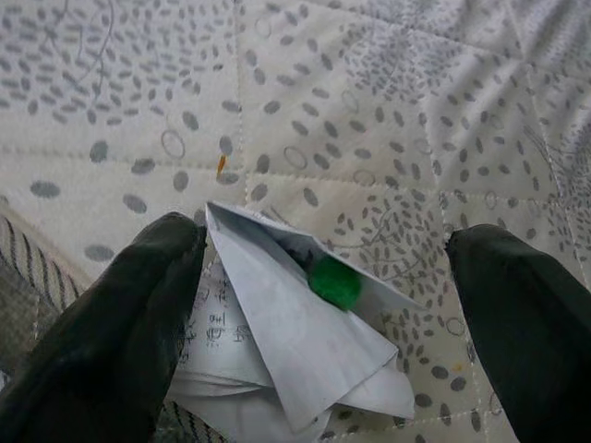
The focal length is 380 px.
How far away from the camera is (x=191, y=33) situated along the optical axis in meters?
0.160

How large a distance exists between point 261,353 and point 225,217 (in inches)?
1.81

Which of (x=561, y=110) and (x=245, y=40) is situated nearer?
(x=245, y=40)

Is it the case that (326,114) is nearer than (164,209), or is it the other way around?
(164,209)

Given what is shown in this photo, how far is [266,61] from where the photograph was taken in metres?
0.170

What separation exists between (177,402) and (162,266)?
0.060 meters

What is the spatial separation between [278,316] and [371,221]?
7.8 cm

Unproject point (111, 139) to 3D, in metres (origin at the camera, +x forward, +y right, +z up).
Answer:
(0.134, -0.064, 0.028)

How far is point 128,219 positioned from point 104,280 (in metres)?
0.068

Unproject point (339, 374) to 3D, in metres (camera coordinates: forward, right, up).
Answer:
(0.106, 0.013, -0.044)

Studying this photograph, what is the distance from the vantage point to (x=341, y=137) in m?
0.174

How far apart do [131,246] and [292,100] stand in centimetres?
11.5

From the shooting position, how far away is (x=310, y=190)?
16.0 centimetres

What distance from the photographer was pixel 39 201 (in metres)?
0.121

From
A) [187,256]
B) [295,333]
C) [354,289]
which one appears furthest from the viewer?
[354,289]

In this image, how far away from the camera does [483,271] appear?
83 mm

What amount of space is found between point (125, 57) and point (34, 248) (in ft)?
0.257

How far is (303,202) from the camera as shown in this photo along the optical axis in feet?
0.513

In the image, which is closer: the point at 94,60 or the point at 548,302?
the point at 548,302

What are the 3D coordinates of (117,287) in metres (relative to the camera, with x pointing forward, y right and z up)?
(0.063, -0.029, -0.011)

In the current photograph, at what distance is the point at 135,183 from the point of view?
13.3 centimetres

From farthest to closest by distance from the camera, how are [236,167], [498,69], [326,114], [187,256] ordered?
[498,69]
[326,114]
[236,167]
[187,256]

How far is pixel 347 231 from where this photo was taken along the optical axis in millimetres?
161
